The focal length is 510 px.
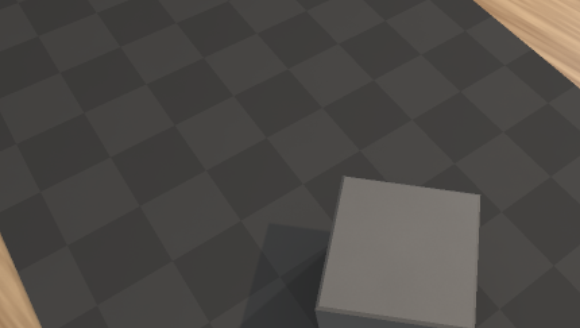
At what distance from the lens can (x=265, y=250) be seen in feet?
0.881

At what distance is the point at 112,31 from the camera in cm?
37.2

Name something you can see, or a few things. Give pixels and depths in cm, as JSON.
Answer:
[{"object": "cube", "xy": [399, 267], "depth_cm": 19.1}]

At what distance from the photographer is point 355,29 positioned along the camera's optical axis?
35.4cm

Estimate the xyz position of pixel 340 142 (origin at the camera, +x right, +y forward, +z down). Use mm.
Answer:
(31, 302, -12)

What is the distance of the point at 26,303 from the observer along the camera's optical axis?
27.1 cm

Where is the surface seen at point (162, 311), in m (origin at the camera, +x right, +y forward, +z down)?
(-0.060, 0.257, 0.072)

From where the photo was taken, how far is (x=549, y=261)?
0.803ft

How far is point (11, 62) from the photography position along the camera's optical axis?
0.364 metres

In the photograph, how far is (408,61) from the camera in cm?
33.2

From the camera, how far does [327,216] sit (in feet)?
0.903
